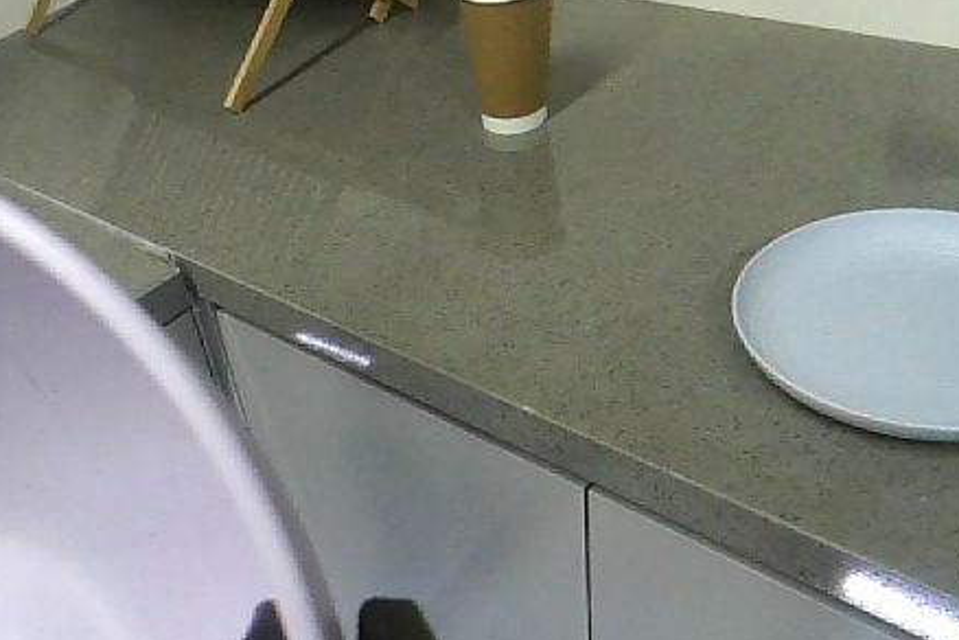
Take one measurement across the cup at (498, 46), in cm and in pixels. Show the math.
Actual span ≈ 6.8 cm
Edge pixels: (469, 46), (548, 46)
Span in pixels = 548 − 469 = 79 px
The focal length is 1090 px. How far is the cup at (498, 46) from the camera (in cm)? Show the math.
Distance from the camera = focal length × actual span ÷ span in pixels = 1090 × 6.8 ÷ 79 = 93.8 cm
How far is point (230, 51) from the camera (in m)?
1.263
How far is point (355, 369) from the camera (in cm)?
84.7
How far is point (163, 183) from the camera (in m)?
1.052
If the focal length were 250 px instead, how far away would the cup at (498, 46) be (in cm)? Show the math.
Distance from the camera = focal length × actual span ÷ span in pixels = 250 × 6.8 ÷ 79 = 21.5 cm
